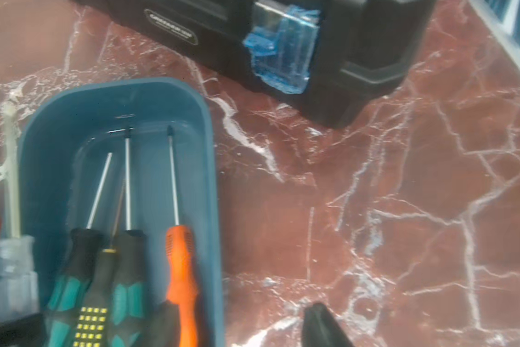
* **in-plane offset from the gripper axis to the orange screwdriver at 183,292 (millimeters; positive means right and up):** -46, -123
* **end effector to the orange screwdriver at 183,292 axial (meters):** 0.109
